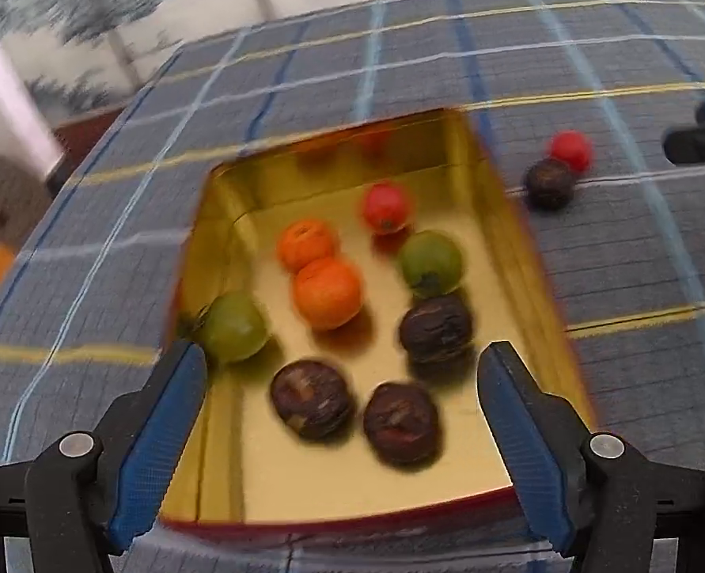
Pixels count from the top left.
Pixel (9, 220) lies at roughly 133 centimetres from the camera.
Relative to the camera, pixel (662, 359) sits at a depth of 20 centimetres.
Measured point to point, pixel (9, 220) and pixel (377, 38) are 144 centimetres apart.
